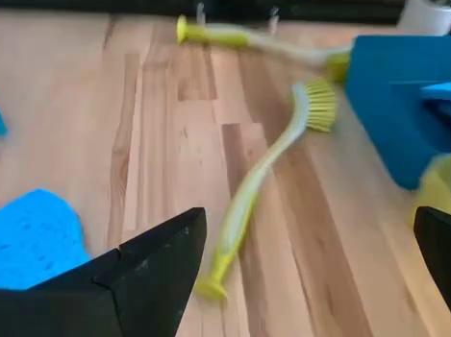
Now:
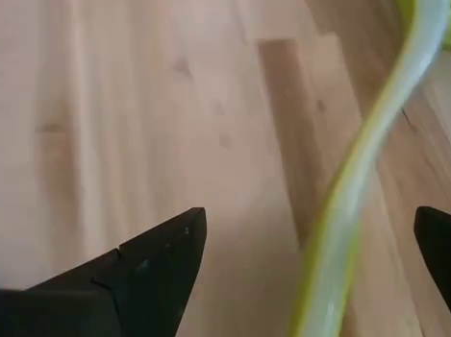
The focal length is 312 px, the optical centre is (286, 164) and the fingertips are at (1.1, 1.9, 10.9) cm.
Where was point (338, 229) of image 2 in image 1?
[246, 193]
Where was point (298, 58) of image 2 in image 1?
[240, 132]
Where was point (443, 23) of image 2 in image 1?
[305, 117]
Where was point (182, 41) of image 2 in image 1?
[186, 120]
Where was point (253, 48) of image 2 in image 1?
[219, 127]
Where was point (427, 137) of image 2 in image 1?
[303, 168]
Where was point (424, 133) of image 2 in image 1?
[302, 166]
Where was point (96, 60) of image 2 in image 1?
[144, 126]
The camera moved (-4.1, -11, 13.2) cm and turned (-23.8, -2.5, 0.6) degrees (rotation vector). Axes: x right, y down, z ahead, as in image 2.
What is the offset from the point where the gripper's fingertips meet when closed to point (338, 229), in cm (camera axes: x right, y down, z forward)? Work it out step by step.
In image 1: (246, 193)
Lens distortion: small
Corrected for the turn = (246, 193) rotated by (23.8, 2.5, -0.6) degrees = (258, 60)
Disparity in y = 60 − 229 = -169 px
Pixels from centre = 60 − 164 = -104 px
Depth = (focal length × move down − pixels from centre × move ahead) ÷ disparity = (312 × (-11) − (-104) × 13.2) ÷ (-169) = (-3432 − (-1372.8)) ÷ (-169) = -2059.2 ÷ (-169) = 12.2 cm
Right of the camera = (x − centre x) × depth ÷ focal length = (338 − 286) × 12.2 ÷ 312 = 2.0 cm
Down from the camera = (y − centre y) × depth ÷ focal length = (229 − 164) × 12.2 ÷ 312 = 2.5 cm
Offset = (right, down, depth) − fingertips = (2.0, 2.5, 12.2) − (1.1, 1.9, 10.9) = (0.9, 0.6, 1.3) cm
Between the fingers? maybe
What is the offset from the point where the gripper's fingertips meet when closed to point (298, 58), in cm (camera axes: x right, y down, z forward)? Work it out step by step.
In image 1: (240, 132)
Lens distortion: small
Corrected for the turn = (240, 132) rotated by (23.8, 2.5, -0.6) degrees = (247, -12)
Disparity in y = -12 − 58 = -70 px
Pixels from centre = -12 − 164 = -176 px
Depth = (focal length × move down − pixels from centre × move ahead) ÷ disparity = (312 × (-11) − (-176) × 13.2) ÷ (-70) = (-3432 − (-2323.2)) ÷ (-70) = -1108.8 ÷ (-70) = 15.8 cm
Right of the camera = (x − centre x) × depth ÷ focal length = (298 − 286) × 15.8 ÷ 312 = 0.6 cm
Down from the camera = (y − centre y) × depth ÷ focal length = (58 − 164) × 15.8 ÷ 312 = -5.4 cm
Offset = (right, down, depth) − fingertips = (0.6, -5.4, 15.8) − (1.1, 1.9, 10.9) = (-0.5, -7.3, 4.9) cm
Between the fingers? no
